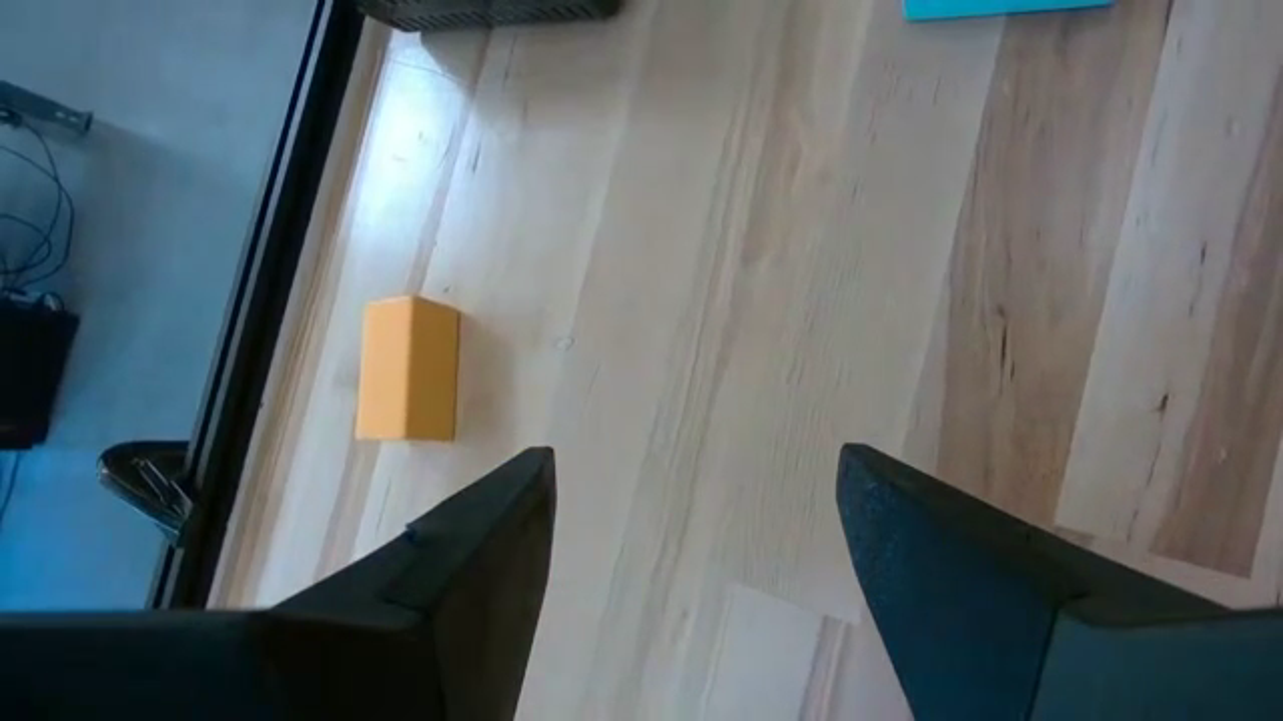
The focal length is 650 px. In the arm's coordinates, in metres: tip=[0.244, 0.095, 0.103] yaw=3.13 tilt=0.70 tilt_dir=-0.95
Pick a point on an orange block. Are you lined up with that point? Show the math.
Orange block: at (407, 393)
Where the gripper would land if it went straight down: (840, 487)
Gap right in the image ≈ -0.165 m
Gap up in the image ≈ 0.040 m
Image right, in the arm's axes = (cos(yaw), sin(yaw)) = (cos(3.13), sin(3.13)) = (-1.000, 0.012)
Image up, in the arm's axes = (-sin(yaw), cos(yaw)) = (-0.012, -1.000)
Move = gap right × image right + gap up × image up = -0.165 × (-1.000, 0.012) + 0.040 × (-0.012, -1.000) = (0.165, -0.042) m
Target = tip + move = (0.244, 0.095) + (0.165, -0.042) = (0.409, 0.053) m
Length of the move = √(0.165² + (-0.042)²) = 0.170 m
Lined up (within 0.02 m)? 0.170 ≥ 0.02, so no
